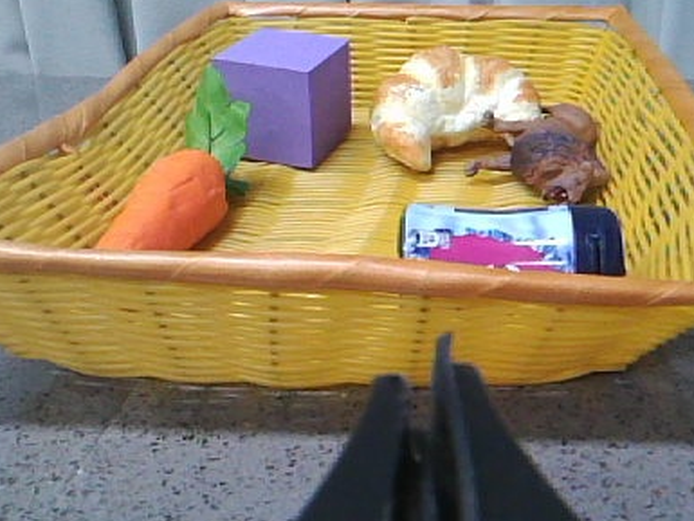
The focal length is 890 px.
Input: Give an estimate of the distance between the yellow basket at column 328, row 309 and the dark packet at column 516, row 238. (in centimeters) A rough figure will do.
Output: Roughly 8 centimeters.
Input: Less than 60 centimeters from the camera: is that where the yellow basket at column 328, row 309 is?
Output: yes
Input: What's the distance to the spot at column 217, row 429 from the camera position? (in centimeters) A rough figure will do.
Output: Its depth is about 30 centimeters.
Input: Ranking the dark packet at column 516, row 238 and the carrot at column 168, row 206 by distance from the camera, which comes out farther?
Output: The carrot is further away.
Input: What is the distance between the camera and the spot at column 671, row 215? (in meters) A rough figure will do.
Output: Around 0.34 meters.
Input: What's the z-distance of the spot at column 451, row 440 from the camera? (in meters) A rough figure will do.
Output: 0.09 meters or so.
